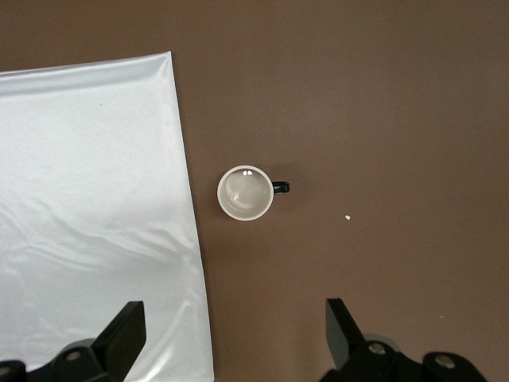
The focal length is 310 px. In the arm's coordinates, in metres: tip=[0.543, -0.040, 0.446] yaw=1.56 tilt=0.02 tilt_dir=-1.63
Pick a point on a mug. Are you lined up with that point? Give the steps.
Mug: at (246, 192)
Going straight down, the gripper lands at: (253, 196)
Error right in the picture: about -0.013 m
Error up in the picture: about 0.007 m
Picture right, in the arm's axes = (cos(yaw), sin(yaw)) = (cos(1.56), sin(1.56)) = (0.011, 1.000)
Picture up, in the arm's axes = (-sin(yaw), cos(yaw)) = (-1.000, 0.011)
Move = error right * picture right + error up * picture up = -0.013 * (0.011, 1.000) + 0.007 * (-1.000, 0.011) = (-0.007, -0.013) m
New position = tip + move = (0.543, -0.040) + (-0.007, -0.013) = (0.536, -0.053) m
Length of the move = sqrt((-0.007)^2 + (-0.013)^2) = 0.015 m
Lined up (within 0.02 m)? 0.015 < 0.02, so yes
